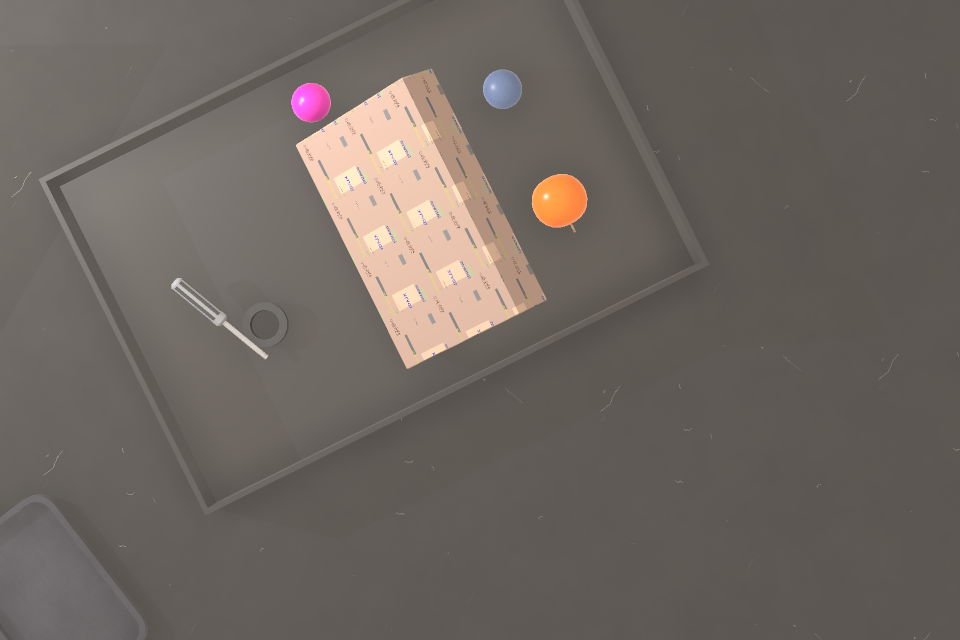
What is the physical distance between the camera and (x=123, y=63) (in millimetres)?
2224

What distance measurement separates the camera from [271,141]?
2221mm

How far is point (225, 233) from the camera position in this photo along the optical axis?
2.221 m

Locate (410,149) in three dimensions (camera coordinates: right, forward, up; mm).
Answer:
(-72, 2091, 177)

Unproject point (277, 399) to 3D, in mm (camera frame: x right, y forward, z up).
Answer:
(-223, 2220, -88)

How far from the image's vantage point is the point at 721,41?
2.226m

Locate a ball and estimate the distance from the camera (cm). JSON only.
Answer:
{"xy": [502, 89], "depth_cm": 217.9}

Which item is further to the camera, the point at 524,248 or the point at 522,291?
the point at 524,248

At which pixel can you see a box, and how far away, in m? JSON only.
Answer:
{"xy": [420, 218], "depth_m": 2.110}

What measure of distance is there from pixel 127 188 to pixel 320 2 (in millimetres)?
295

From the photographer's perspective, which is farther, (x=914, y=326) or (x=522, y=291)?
(x=914, y=326)

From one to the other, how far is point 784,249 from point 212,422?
2.161ft

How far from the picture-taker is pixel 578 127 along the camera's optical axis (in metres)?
2.222

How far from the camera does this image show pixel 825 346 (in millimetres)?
2225

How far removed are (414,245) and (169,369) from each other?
318 millimetres

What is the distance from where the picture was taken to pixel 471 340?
2.221m

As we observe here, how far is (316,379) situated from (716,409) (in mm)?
442

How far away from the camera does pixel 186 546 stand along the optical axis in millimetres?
2222

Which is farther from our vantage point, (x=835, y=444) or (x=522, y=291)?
(x=835, y=444)
